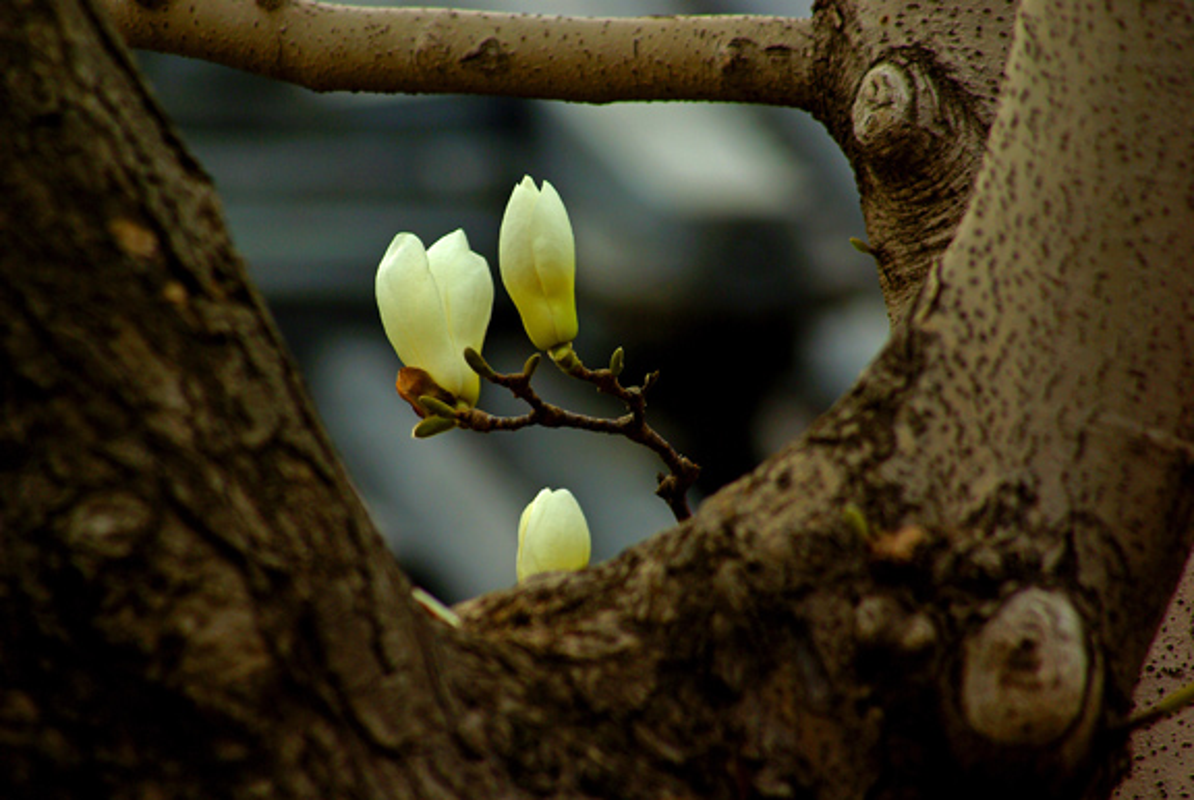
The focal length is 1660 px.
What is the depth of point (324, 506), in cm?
48.5
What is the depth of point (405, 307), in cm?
72.6
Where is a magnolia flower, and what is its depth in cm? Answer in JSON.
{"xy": [436, 316], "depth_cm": 73.2}
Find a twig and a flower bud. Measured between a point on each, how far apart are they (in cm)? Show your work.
Twig: at (583, 421), depth: about 74.6 cm
Flower bud: at (539, 264), depth: about 73.6 cm
Gap in the image plane: about 7.3 cm
Depth gap = 74.6 - 73.6 = 1.0 cm
Total distance = sqrt(gap in the image plane^2 + depth gap^2) = sqrt(7.3^2 + 1.0^2) = 7.4 cm
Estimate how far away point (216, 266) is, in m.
0.485
